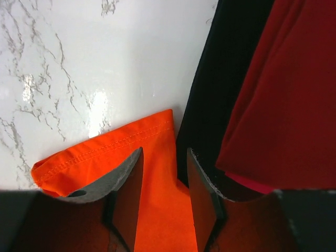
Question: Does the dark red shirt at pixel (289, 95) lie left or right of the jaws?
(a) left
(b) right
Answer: (b) right

